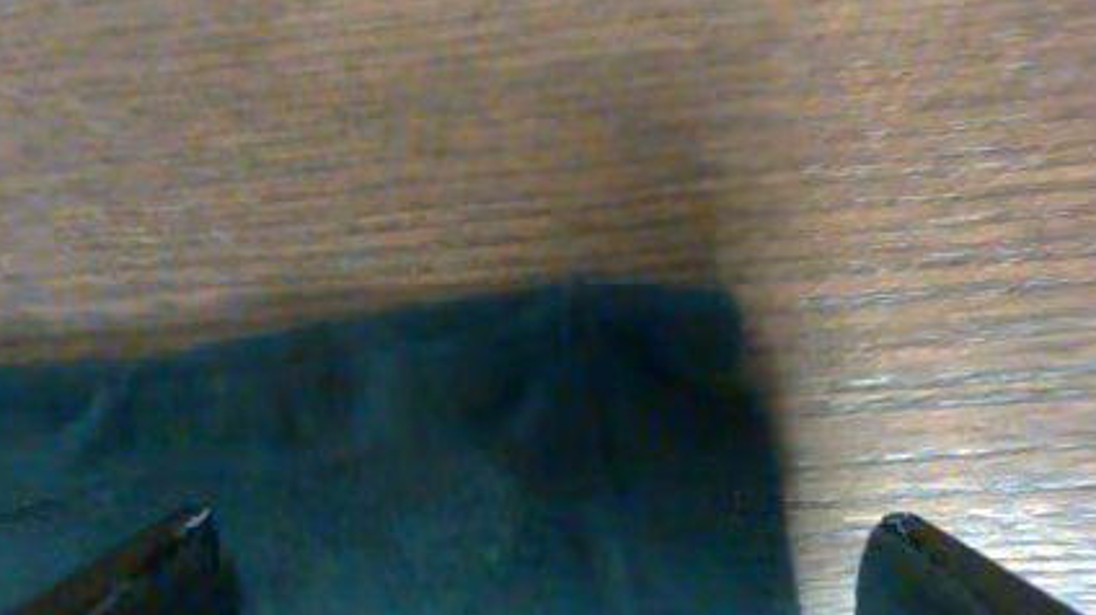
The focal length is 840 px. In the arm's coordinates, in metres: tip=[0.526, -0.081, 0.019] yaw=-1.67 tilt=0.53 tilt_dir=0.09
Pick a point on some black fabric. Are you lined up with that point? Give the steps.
Black fabric: at (484, 471)
Going straight down, the gripper lands at: (561, 510)
Error right in the image ≈ -0.012 m
Error up in the image ≈ 0.005 m
Image right, in the arm's axes = (cos(yaw), sin(yaw)) = (cos(-1.67), sin(-1.67)) = (-0.099, -0.995)
Image up, in the arm's axes = (-sin(yaw), cos(yaw)) = (0.995, -0.099)
Move = error right · image right + error up · image up = -0.012 · (-0.099, -0.995) + 0.005 · (0.995, -0.099) = (0.006, 0.011) m
New position = tip + move = (0.526, -0.081) + (0.006, 0.011) = (0.532, -0.070) m
Length of the move = √(0.006² + 0.011²) = 0.013 m
Lined up (within 0.02 m)? 0.013 < 0.02, so yes
